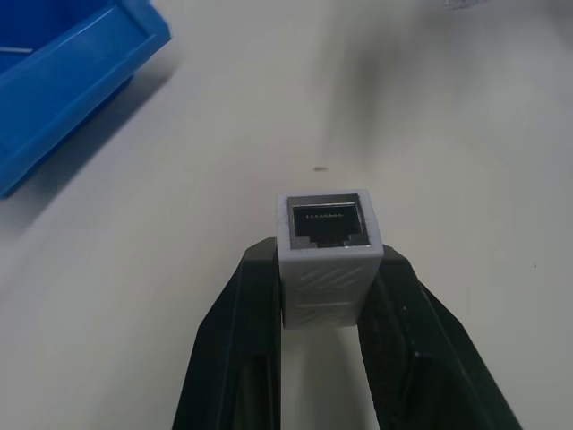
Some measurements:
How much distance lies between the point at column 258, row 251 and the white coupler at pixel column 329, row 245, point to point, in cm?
1.9cm

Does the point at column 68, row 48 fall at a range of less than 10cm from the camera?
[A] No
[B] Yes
[A] No

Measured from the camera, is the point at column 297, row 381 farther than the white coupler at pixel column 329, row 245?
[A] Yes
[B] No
[A] Yes

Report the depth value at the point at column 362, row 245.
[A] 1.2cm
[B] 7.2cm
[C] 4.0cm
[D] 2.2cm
[B] 7.2cm

